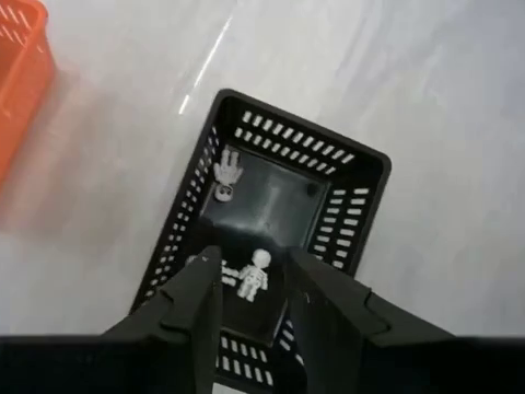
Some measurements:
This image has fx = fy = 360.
### Would turning the camera left reduce the error in centring the orange tray near (2, 99)?
yes

### Would a person facing the camera need to reach to their right to get the orange tray near (2, 99)?
yes

